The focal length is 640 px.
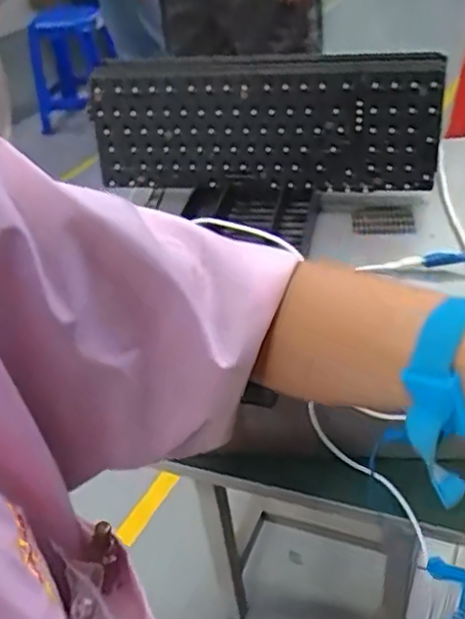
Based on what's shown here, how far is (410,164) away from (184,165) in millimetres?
250

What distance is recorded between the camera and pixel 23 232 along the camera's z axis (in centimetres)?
23.1

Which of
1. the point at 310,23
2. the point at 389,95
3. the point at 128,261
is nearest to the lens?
the point at 128,261

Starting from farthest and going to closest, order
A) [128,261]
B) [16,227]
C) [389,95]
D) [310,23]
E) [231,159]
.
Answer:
1. [310,23]
2. [231,159]
3. [389,95]
4. [128,261]
5. [16,227]

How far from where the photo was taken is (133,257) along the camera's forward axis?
26.5 cm

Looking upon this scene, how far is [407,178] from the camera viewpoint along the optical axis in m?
0.667

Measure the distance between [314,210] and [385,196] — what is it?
0.266 ft

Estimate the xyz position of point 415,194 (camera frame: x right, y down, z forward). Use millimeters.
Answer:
(189, -118, 663)

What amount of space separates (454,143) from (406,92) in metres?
0.210

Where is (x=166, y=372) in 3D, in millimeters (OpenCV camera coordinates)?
(-27, 26, 265)

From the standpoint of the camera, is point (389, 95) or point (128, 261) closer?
point (128, 261)

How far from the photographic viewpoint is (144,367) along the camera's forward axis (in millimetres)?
266

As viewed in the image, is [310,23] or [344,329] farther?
[310,23]

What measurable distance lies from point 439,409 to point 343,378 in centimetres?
6.2

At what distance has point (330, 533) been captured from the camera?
3.184 feet

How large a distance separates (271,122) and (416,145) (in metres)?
0.151

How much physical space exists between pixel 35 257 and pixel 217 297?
0.086 metres

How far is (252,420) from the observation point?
28.16 inches

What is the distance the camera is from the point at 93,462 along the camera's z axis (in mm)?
275

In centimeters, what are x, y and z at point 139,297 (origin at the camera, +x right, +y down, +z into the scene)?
(-3.8, -0.5, 26.7)

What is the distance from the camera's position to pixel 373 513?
1.997 feet

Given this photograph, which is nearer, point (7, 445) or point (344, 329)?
point (7, 445)

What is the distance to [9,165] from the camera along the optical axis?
243mm
